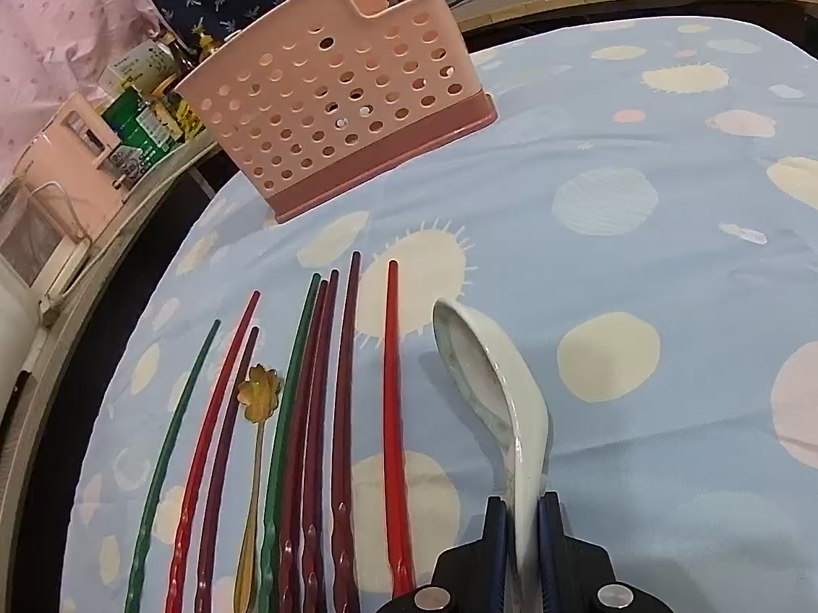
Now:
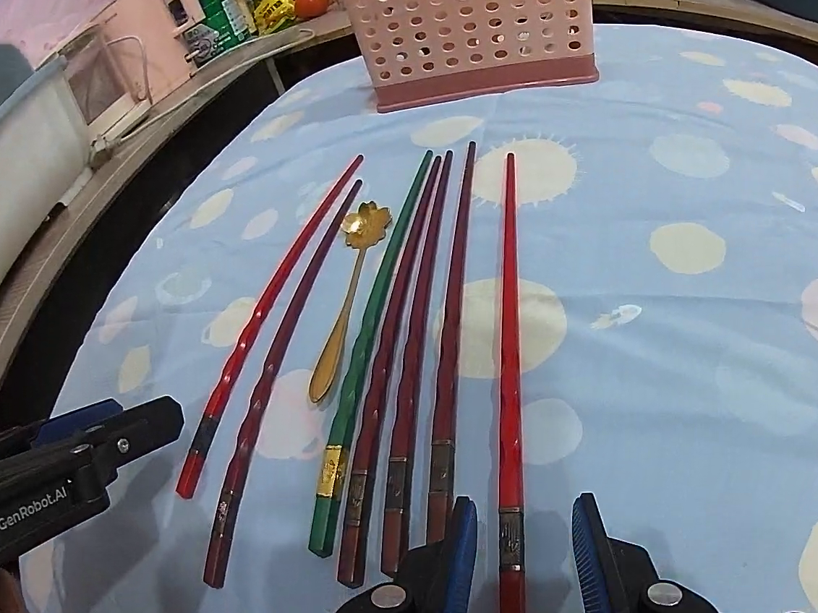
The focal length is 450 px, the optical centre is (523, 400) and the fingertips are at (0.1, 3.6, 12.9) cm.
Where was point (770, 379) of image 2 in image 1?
[731, 547]
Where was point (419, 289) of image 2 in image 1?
[308, 479]
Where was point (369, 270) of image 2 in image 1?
[267, 453]
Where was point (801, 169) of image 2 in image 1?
[754, 174]
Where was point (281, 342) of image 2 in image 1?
[208, 543]
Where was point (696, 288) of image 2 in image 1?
[620, 426]
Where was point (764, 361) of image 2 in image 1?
[721, 521]
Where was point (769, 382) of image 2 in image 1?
[728, 554]
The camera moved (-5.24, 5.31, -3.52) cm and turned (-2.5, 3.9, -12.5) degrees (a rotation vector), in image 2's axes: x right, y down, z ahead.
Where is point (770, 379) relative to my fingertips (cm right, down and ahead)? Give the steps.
Same point in image 1: (731, 547)
Lens distortion: too large to triangulate
Depth by eye ≈ 14.9 cm
Right of the camera ≈ 9.2 cm
Down from the camera ≈ -0.8 cm
Offset = (right, down, depth) - fingertips = (9.2, -0.8, 14.9) - (0.1, 3.6, 12.9) = (9.1, -4.4, 2.0) cm
Between the fingers? no
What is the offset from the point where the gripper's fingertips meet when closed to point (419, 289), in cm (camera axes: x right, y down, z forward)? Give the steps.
Same point in image 1: (308, 479)
Lens distortion: too large to triangulate
Depth by eye ≈ 18.6 cm
Right of the camera ≈ -4.5 cm
Down from the camera ≈ -4.8 cm
Offset = (right, down, depth) - fingertips = (-4.5, -4.8, 18.6) - (0.1, 3.6, 12.9) = (-4.6, -8.4, 5.7) cm
Between the fingers? no
